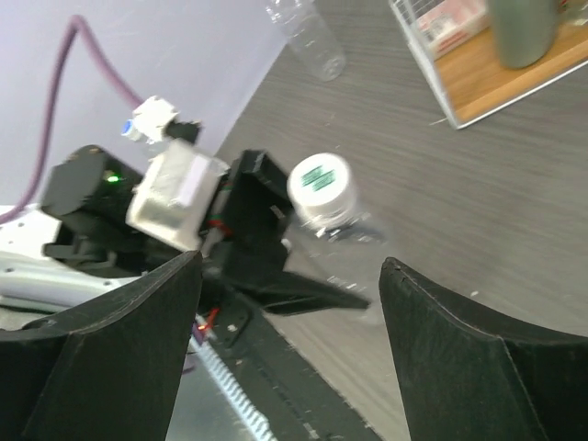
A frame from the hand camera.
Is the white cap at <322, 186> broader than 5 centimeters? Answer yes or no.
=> No.
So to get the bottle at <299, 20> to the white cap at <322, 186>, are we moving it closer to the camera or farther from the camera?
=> Closer.
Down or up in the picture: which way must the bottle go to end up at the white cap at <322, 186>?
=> Down.
